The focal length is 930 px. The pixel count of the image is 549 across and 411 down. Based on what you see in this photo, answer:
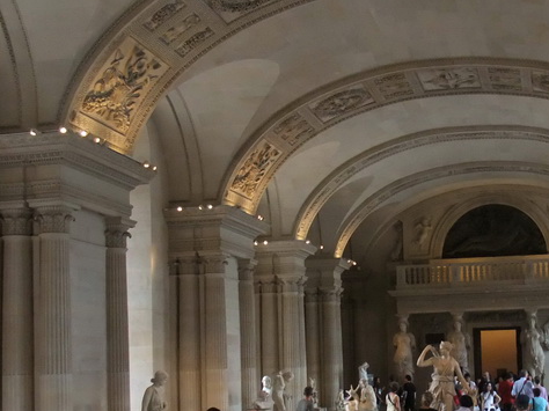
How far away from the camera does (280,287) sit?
81.6ft

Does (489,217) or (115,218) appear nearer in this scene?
(115,218)

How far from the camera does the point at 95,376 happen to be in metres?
14.8

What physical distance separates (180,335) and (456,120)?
9.14 metres

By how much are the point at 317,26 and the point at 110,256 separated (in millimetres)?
5479

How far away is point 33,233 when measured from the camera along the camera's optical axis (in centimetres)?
1408

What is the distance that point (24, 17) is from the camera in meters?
14.1

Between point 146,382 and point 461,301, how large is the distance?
16.6m

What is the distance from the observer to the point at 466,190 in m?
33.9

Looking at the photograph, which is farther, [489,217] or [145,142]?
[489,217]

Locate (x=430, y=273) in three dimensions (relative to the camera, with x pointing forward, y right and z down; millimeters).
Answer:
(33892, 5713, 2496)

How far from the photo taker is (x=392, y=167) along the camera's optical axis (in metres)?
27.6

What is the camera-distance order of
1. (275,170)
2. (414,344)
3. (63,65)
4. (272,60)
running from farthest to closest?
(414,344), (275,170), (272,60), (63,65)

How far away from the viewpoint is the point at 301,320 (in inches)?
989

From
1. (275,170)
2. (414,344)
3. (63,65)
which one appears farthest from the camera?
(414,344)

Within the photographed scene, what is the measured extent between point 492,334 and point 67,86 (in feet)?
95.7

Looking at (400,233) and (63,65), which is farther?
(400,233)

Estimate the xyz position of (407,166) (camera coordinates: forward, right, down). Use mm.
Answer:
(28050, 3992, -1193)

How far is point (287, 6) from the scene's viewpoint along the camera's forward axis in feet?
51.3

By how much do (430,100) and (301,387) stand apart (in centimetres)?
852

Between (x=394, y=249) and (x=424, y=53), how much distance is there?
1733 cm

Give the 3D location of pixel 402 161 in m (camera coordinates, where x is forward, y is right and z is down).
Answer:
(27.36, 3.76, -1.30)

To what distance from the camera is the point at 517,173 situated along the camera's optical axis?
29556 millimetres
